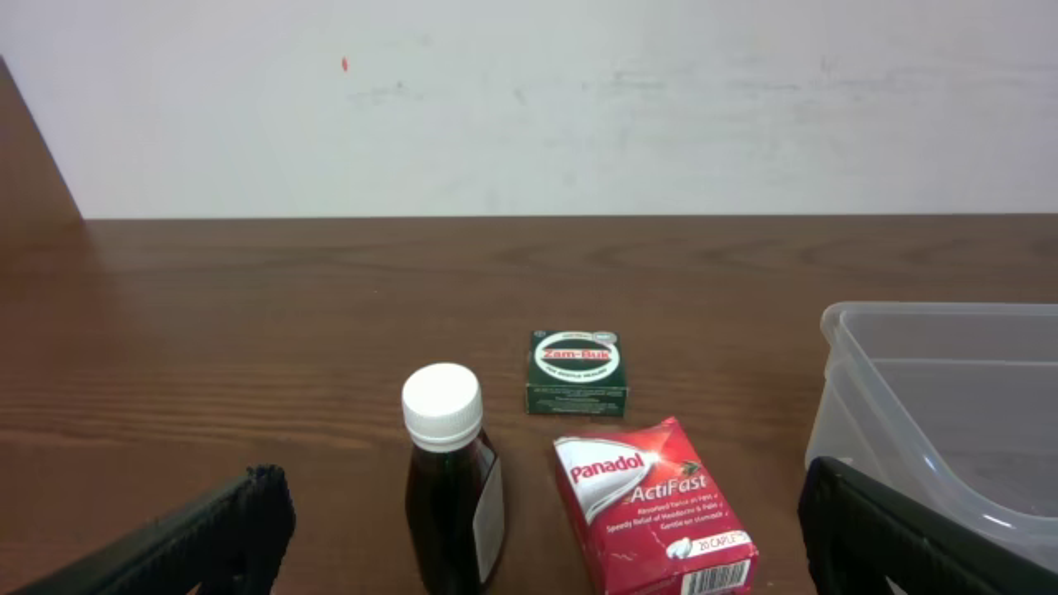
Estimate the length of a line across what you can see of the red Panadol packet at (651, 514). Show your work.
Physical size ≈ 6.9 cm
Endpoints: (576, 528), (726, 502)
Apparent size = √((726 − 576)² + (528 − 502)²) = 152 px
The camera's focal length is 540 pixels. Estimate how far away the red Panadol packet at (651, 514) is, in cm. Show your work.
Distance = focal length × physical size ÷ apparent size = 540 × 6.9 ÷ 152 = 24.5 cm
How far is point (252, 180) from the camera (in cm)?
61.2
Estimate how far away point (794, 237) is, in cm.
56.1
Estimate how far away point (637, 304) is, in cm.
45.4
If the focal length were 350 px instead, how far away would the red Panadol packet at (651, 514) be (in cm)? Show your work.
Distance = focal length × physical size ÷ apparent size = 350 × 6.9 ÷ 152 = 15.9 cm
